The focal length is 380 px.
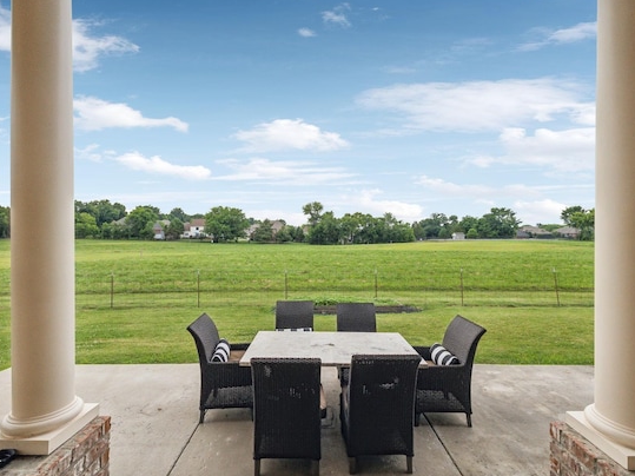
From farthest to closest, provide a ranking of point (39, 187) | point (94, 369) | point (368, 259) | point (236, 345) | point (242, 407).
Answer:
1. point (368, 259)
2. point (94, 369)
3. point (236, 345)
4. point (242, 407)
5. point (39, 187)

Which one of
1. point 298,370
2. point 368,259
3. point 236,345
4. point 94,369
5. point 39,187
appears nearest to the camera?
point 39,187

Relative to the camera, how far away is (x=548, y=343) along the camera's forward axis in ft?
22.8

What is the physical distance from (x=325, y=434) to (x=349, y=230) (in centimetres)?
1233

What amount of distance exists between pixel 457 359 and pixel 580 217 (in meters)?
16.0

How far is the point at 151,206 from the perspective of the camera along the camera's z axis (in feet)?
65.7

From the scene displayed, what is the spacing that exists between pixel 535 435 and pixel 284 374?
2479mm

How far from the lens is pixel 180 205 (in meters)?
19.7

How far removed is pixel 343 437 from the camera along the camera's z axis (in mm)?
3350

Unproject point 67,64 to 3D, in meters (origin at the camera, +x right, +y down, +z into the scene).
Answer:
(-1.30, -0.90, 1.97)

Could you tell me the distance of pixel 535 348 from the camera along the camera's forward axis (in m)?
6.63

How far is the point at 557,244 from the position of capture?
17.8 meters

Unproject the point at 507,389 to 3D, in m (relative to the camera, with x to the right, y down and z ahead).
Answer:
(2.24, 1.79, 4.57)

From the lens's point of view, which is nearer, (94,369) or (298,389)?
(298,389)

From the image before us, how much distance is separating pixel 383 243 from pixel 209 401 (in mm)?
13622

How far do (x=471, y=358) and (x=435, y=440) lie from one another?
80 cm

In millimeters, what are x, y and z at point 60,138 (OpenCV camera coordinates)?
(-1293, -501, 1906)

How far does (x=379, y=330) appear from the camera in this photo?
299 inches

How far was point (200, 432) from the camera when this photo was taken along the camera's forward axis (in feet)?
11.3

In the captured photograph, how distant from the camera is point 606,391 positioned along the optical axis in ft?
6.12

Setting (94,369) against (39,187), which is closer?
(39,187)

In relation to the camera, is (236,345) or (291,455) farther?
(236,345)

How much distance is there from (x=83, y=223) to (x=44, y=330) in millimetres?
18082
